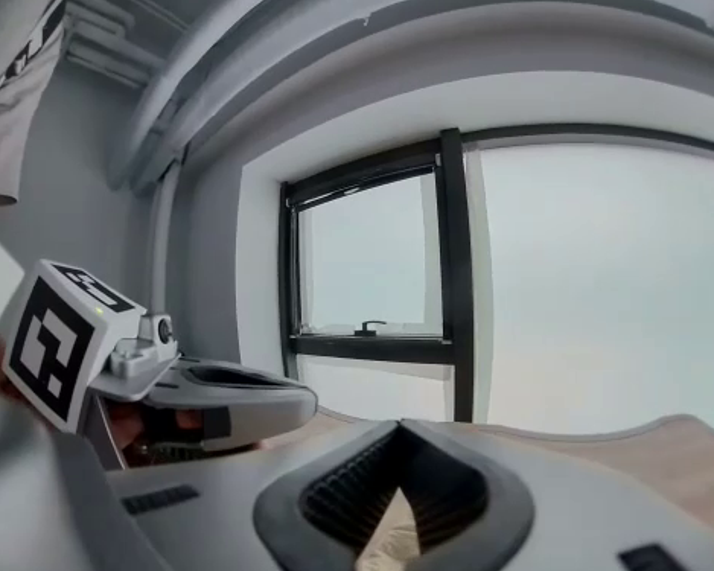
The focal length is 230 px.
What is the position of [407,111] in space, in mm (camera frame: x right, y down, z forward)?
(158, -639, 726)

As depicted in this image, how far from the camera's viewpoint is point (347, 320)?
1131 mm

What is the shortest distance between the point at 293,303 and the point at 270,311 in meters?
0.125

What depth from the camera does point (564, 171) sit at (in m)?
0.633

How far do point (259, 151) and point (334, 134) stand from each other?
1.222 ft

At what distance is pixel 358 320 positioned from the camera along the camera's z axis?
3.609ft

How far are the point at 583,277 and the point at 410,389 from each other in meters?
0.841

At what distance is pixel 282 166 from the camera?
110.0 centimetres

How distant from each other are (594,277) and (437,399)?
79.8 centimetres

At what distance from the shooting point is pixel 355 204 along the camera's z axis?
1.107m

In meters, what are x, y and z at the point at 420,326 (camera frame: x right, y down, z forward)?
(0.269, 0.174, 0.932)

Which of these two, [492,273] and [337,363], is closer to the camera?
[492,273]

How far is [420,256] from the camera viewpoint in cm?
94.6

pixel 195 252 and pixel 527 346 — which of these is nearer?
pixel 527 346

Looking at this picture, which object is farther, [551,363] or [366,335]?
[366,335]

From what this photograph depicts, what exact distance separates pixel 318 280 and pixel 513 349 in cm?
98.1

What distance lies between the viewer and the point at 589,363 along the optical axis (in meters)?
0.552

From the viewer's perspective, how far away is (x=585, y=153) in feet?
1.893

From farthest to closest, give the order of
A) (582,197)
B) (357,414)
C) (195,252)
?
(195,252), (357,414), (582,197)

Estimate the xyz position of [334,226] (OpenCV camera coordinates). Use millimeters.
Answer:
(-120, -303, 1176)

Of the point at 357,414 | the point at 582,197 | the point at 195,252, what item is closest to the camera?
the point at 582,197

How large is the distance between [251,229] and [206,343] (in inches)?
26.22

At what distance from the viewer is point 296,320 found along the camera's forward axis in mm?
1226
